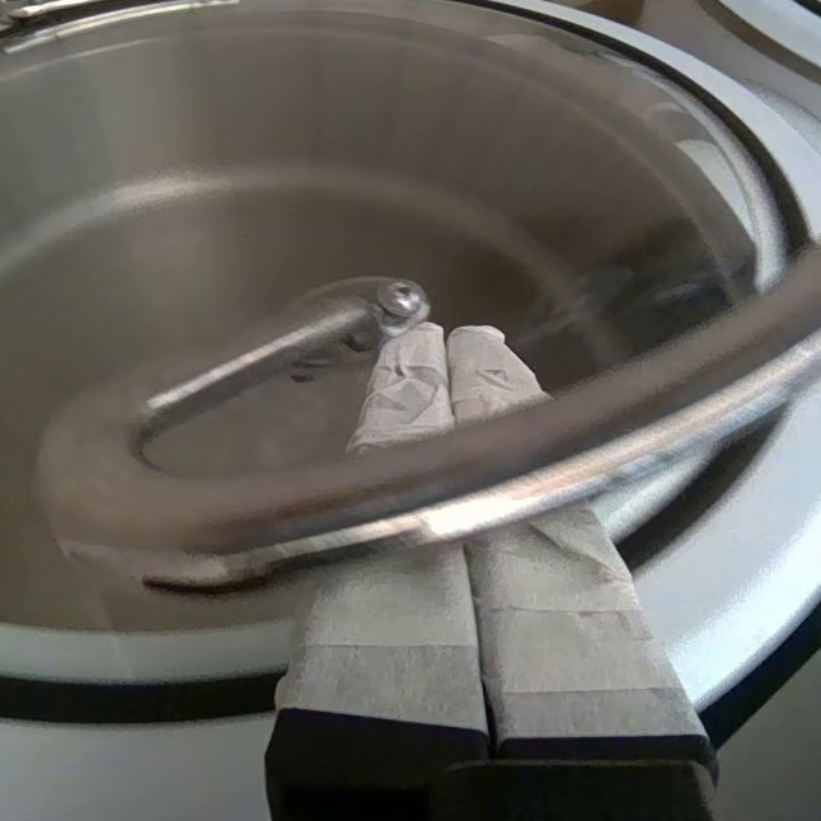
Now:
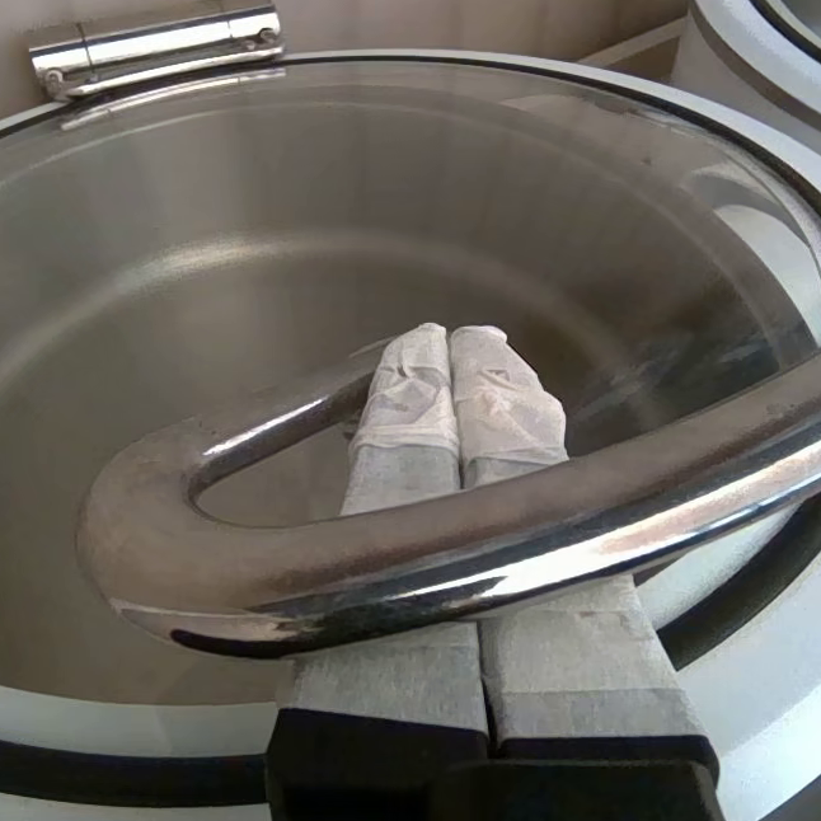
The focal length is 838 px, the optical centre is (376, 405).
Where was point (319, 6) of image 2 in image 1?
out of view
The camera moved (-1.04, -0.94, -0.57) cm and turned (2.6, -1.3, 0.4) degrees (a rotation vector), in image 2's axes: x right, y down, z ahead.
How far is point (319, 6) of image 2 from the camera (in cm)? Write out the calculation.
Match in image 1: out of view, so can't triangulate
Estimated depth ≈ 44.8 cm
